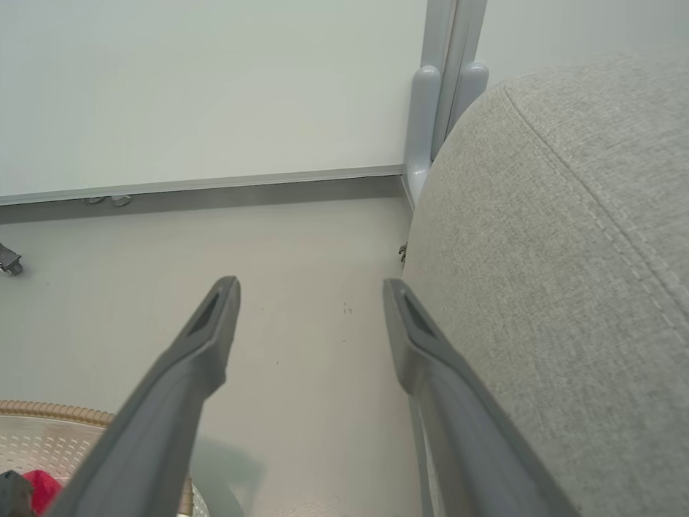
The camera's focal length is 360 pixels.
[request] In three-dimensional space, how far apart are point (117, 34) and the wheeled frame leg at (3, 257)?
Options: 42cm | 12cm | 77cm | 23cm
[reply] 42cm
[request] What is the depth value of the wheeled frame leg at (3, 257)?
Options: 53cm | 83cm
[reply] 53cm
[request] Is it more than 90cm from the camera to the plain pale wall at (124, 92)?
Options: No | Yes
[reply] No
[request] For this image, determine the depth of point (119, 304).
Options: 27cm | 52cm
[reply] 52cm
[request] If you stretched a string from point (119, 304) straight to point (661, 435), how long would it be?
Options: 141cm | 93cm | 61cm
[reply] 61cm
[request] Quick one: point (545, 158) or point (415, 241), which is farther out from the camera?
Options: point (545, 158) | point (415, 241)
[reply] point (415, 241)
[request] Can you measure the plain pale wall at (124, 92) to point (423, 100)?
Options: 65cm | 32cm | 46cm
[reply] 46cm
